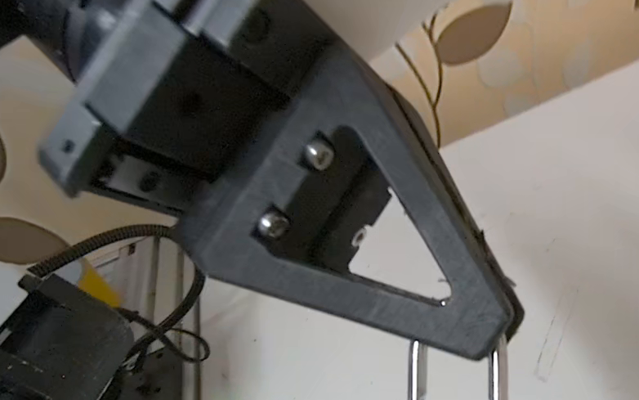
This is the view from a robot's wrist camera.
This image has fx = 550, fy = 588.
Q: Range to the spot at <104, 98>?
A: Its depth is about 14.2 centimetres.
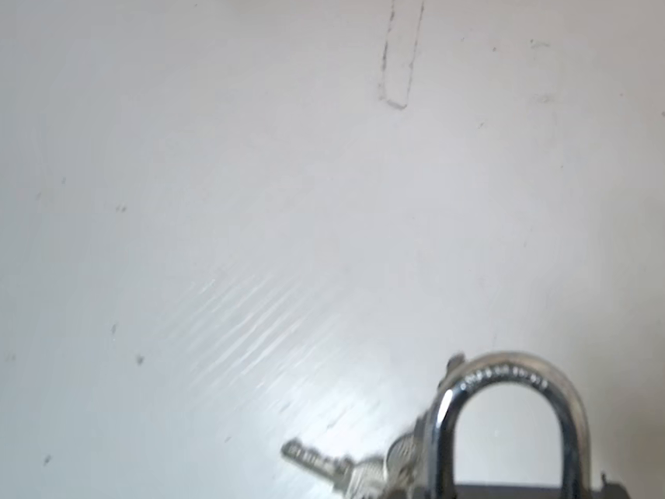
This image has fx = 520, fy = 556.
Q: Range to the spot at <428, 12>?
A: Its depth is about 18.4 centimetres.
